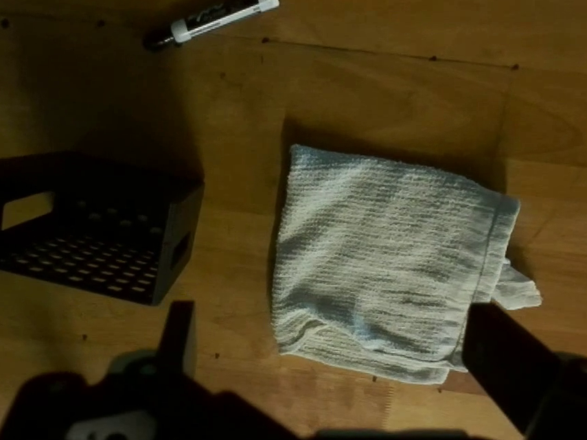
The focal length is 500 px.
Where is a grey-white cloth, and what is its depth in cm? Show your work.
Pixel: (395, 232)
Edges: (276, 251), (539, 294)
Apparent span = sqrt((539 - 276)^2 + (294 - 251)^2) = 266 px
Actual span ≈ 24.1 cm
Depth = focal length * actual span / apparent span = 500 * 24.1 / 266 = 45.3 cm
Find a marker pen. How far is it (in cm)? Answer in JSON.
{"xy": [187, 33], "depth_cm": 43.0}
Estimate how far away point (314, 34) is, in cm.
43.4
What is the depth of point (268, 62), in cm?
44.3
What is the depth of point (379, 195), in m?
0.446
